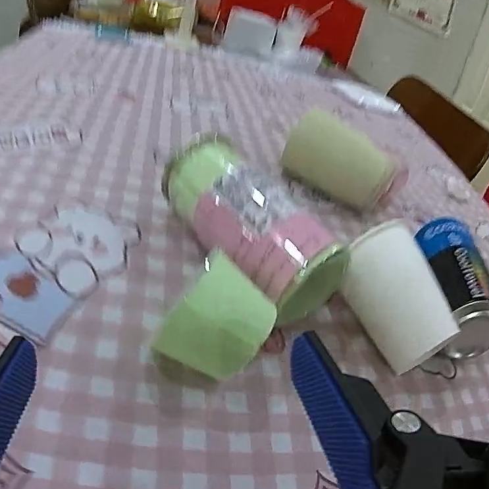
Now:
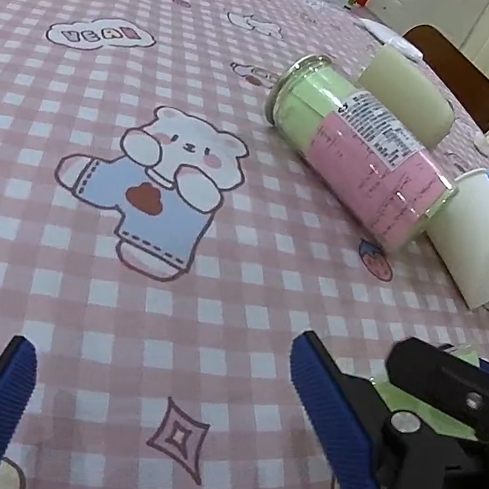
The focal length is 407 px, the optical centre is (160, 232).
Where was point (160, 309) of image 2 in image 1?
hidden
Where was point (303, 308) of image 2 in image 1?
[155, 381]
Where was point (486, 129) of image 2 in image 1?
[472, 174]
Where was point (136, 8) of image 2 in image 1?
[77, 106]
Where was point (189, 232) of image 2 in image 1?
[53, 313]
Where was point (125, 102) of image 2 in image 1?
[33, 200]
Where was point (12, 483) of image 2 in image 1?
out of view
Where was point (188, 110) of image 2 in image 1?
[91, 202]
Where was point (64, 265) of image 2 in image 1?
out of view
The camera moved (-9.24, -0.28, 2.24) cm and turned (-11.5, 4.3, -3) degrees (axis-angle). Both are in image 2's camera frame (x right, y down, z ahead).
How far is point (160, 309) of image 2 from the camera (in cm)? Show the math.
Same point in image 1: hidden, so can't triangulate
Depth ≈ 16.9 cm
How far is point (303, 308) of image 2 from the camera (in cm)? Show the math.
Same point in image 1: (155, 381)
Lens distortion: too large to triangulate
Depth ≈ 19.2 cm
